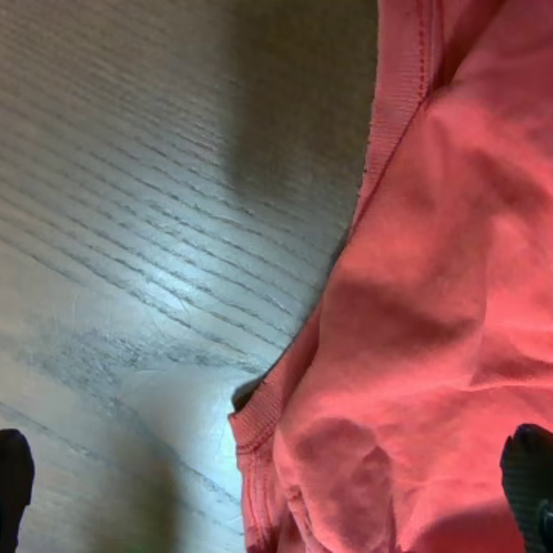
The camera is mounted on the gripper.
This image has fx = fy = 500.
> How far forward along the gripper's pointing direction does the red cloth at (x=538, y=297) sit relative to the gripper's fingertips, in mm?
I'd say 79 millimeters.
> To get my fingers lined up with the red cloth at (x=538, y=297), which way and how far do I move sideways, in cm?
9.3 centimeters right, more or less.
